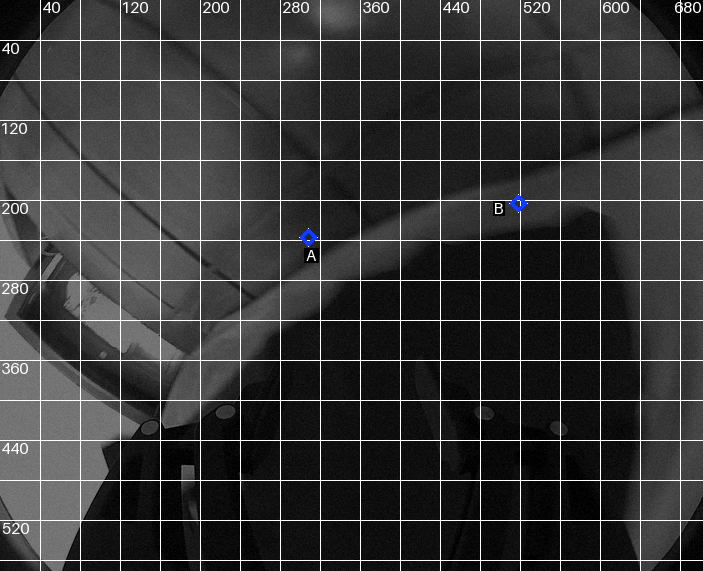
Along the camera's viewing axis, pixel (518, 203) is 25.2 centimeters out.
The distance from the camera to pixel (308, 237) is 53.6 centimeters.
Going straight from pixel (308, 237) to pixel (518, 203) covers 39.6 centimeters.
